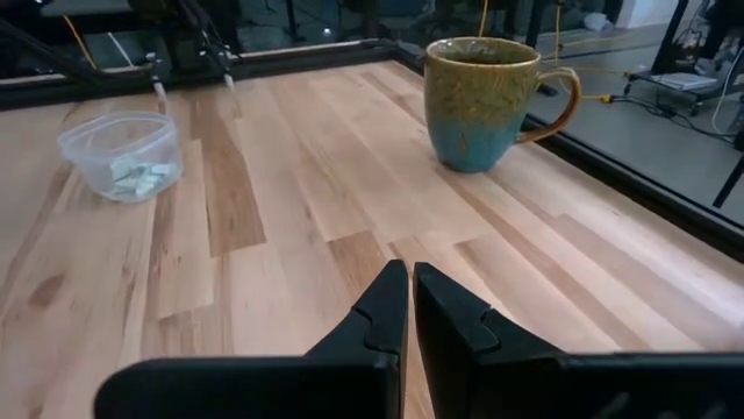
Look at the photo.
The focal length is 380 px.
- sensor-to-green-and-brown glazed mug distance: 313mm.
- width of the green-and-brown glazed mug: 146mm.
